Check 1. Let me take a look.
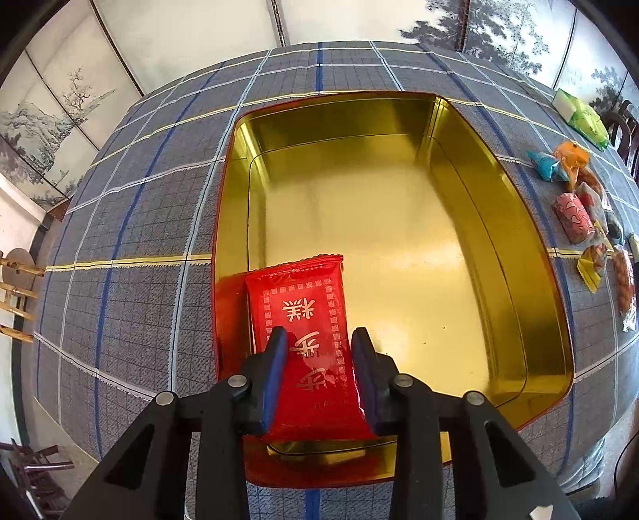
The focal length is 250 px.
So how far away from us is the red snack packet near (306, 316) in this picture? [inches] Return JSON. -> {"result_in": 5.2}
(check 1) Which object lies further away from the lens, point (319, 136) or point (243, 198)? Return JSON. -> {"result": "point (319, 136)"}
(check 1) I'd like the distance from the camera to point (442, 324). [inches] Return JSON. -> {"result_in": 5.4}
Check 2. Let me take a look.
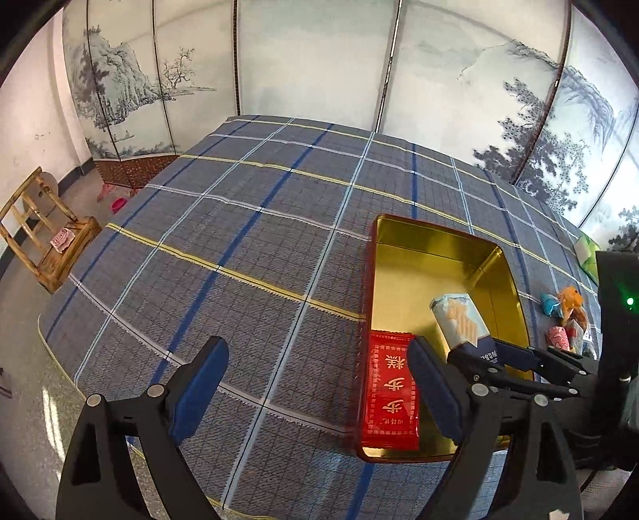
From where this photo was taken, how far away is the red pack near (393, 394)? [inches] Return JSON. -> {"result_in": 7.1}
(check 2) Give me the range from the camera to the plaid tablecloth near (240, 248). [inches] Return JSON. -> {"result_in": 11.0}
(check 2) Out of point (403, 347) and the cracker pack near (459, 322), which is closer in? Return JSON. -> {"result": "cracker pack near (459, 322)"}
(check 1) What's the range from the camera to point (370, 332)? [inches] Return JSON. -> {"result_in": 5.6}
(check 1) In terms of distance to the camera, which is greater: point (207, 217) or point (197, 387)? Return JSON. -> {"result": "point (207, 217)"}
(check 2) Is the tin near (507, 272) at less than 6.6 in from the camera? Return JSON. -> {"result": false}
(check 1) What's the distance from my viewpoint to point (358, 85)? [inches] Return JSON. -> {"result_in": 9.6}
